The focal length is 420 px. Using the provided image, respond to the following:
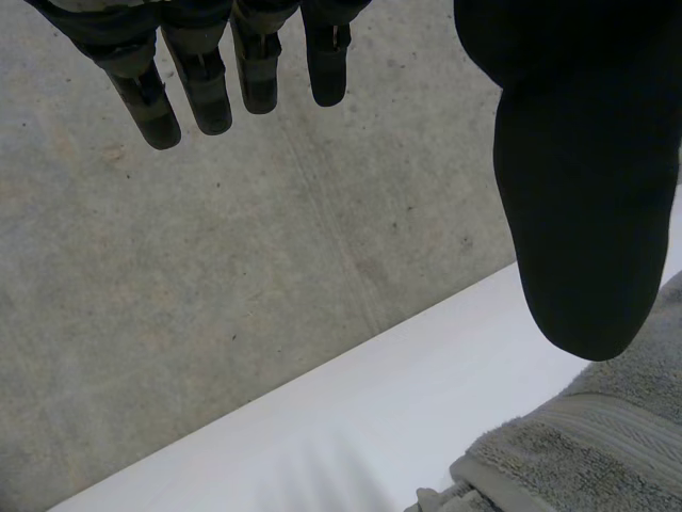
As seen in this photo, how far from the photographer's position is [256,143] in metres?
0.635

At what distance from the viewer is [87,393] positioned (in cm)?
57.6

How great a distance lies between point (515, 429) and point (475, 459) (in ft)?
0.123

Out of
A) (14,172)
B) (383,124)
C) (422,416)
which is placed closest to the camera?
(422,416)

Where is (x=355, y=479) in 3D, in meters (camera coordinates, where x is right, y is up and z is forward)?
(0.011, -0.182, 0.344)

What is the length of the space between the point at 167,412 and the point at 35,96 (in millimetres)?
471

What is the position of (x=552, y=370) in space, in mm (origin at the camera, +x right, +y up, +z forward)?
(194, -102, 382)

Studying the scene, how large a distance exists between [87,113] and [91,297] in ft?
0.833

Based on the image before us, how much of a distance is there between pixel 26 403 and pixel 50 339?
0.090 meters

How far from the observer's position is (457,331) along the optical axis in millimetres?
558

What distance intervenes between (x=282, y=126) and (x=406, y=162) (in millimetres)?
212

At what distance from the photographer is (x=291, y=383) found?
639 mm

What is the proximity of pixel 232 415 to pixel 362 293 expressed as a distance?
0.883ft

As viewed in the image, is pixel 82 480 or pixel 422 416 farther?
pixel 82 480

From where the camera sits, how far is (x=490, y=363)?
0.439m

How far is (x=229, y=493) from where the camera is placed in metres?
0.407

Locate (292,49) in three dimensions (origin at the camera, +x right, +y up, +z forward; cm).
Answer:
(-7.7, 32.7, 64.9)

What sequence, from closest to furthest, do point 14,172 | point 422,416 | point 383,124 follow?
point 422,416 → point 14,172 → point 383,124

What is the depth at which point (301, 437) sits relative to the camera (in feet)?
1.487

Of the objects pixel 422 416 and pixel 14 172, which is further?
pixel 14 172

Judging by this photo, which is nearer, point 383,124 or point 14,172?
point 14,172

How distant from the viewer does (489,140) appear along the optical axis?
29.41 inches

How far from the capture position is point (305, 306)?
0.659 m
